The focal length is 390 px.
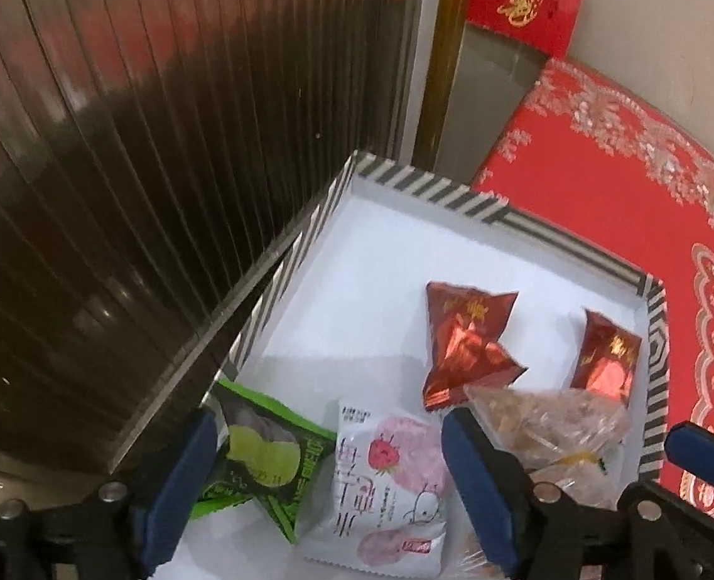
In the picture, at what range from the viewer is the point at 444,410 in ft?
0.579

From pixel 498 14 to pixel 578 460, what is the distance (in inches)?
24.78

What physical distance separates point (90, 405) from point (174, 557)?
20.1 cm

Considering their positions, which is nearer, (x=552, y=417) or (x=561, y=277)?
(x=552, y=417)

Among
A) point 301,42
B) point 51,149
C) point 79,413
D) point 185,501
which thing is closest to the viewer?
point 185,501

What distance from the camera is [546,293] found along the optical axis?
22.1cm

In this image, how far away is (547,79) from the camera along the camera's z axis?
0.395 meters

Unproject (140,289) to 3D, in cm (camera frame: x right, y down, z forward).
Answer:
(-17.7, -0.2, 28.0)

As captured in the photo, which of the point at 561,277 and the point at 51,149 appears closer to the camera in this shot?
the point at 51,149

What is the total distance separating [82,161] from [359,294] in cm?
18.7

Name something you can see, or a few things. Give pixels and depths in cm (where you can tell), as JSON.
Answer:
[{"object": "shallow white tray", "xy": [459, 207], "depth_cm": 22.3}, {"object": "red flowered cloth", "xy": [679, 232]}, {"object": "ribbed metal shutter", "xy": [83, 163], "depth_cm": 18.1}, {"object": "green packet", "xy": [265, 464], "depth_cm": 12.7}, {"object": "pink-and-white packet", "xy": [390, 496], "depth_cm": 14.3}]

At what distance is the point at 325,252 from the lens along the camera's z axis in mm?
222

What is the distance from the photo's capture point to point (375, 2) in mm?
375

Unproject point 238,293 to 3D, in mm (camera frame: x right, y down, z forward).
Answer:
(-136, 3, 429)

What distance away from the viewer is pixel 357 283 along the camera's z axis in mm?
214

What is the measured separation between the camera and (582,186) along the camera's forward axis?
286mm

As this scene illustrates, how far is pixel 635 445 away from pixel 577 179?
22.5cm

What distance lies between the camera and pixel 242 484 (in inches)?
4.78
